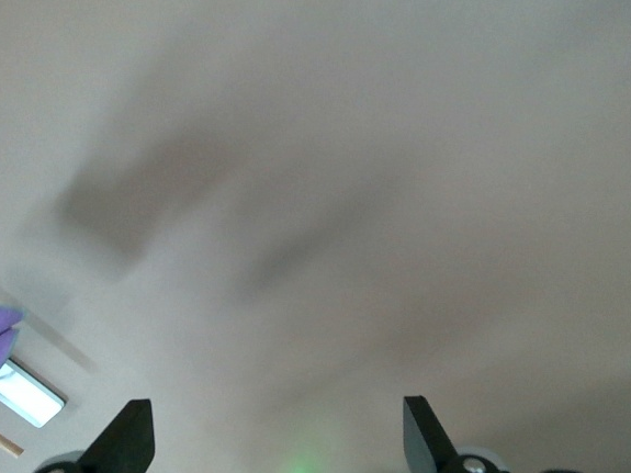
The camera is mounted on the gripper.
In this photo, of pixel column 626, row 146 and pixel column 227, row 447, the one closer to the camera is pixel column 626, row 146.
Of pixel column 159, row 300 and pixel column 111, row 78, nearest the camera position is pixel column 111, row 78.
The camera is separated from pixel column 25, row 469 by 88.5 centimeters.
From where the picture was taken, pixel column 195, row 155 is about 49.6 centimeters away.
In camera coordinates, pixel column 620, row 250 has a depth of 46.2 centimeters.
